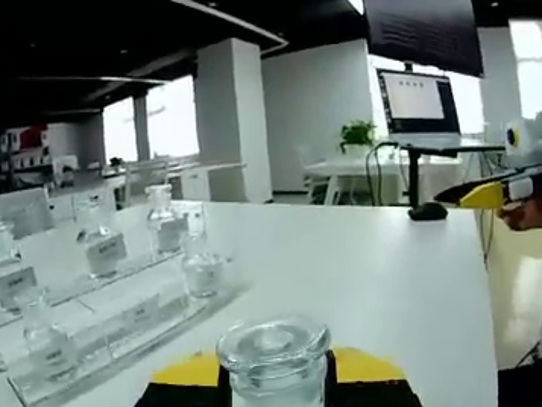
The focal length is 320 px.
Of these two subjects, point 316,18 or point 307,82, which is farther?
point 307,82

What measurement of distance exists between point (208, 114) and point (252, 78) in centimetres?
86.4

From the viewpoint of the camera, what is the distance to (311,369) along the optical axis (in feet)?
0.30

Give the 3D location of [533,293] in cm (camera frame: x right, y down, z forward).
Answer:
(163.8, 58.1, 145.2)

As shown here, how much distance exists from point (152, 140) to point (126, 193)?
361.2 cm

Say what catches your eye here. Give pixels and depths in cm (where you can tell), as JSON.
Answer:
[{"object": "monitor", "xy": [418, 105], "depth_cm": 96.1}, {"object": "clear reagent rack", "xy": [90, 319]}, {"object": "white table", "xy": [389, 281], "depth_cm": 42.3}]

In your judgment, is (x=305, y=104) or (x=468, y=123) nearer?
(x=468, y=123)

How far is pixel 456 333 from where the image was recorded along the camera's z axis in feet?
0.90

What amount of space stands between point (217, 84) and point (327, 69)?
6.076ft

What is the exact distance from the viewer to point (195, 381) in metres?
0.08

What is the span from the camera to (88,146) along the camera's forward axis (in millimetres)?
5723

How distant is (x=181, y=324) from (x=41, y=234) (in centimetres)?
86.5

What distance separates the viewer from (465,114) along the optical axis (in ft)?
12.60

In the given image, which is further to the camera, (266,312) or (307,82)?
(307,82)

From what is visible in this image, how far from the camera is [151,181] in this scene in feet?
8.89

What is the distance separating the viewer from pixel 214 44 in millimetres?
4329

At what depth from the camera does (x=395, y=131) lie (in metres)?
0.93

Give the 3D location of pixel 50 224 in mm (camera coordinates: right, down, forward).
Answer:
(-814, 81, 986)
